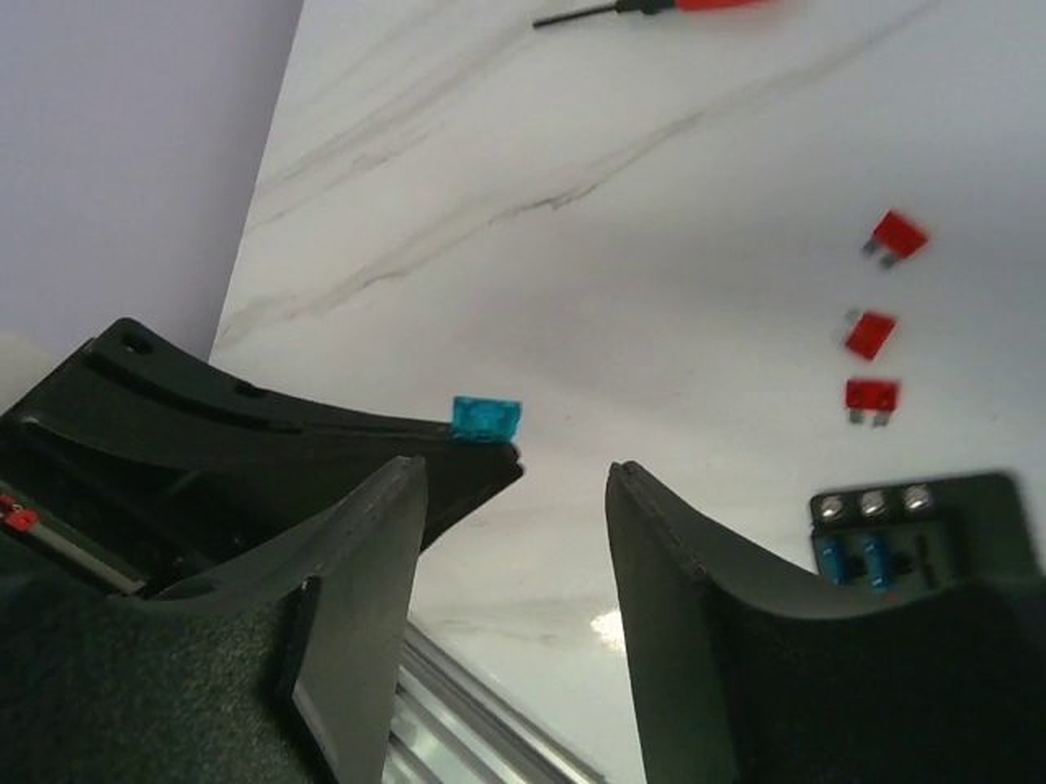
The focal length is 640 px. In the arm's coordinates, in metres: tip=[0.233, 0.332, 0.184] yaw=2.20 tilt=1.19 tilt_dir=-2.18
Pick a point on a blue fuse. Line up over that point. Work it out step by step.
Blue fuse: at (481, 420)
Spot straight below the gripper: (764, 497)
Gap right in the image ≈ -0.023 m
Gap up in the image ≈ 0.017 m
Image right, in the arm's axes = (cos(yaw), sin(yaw)) = (cos(2.20), sin(2.20)) = (-0.589, 0.808)
Image up, in the arm's axes = (-sin(yaw), cos(yaw)) = (-0.808, -0.589)
Move = gap right × image right + gap up × image up = -0.023 × (-0.589, 0.808) + 0.017 × (-0.808, -0.589) = (0.000, -0.029) m
Target = tip + move = (0.233, 0.332) + (0.000, -0.029) = (0.233, 0.303) m
Length of the move = √(0.000² + (-0.029)²) = 0.029 m
Lined up already (within 0.02 m)? 0.029 ≥ 0.02, so no
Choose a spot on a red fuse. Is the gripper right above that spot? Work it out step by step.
Red fuse: at (873, 396)
Spot straight below the gripper: (764, 497)
Gap right in the image ≈ 0.048 m
Gap up in the image ≈ 0.039 m
Image right, in the arm's axes = (cos(yaw), sin(yaw)) = (cos(2.20), sin(2.20)) = (-0.589, 0.808)
Image up, in the arm's axes = (-sin(yaw), cos(yaw)) = (-0.808, -0.589)
Move = gap right × image right + gap up × image up = 0.048 × (-0.589, 0.808) + 0.039 × (-0.808, -0.589) = (-0.060, 0.016) m
Target = tip + move = (0.233, 0.332) + (-0.060, 0.016) = (0.173, 0.348) m
Length of the move = √((-0.060)² + 0.016²) = 0.062 m
Lined up (within 0.02 m)? 0.062 ≥ 0.02, so no
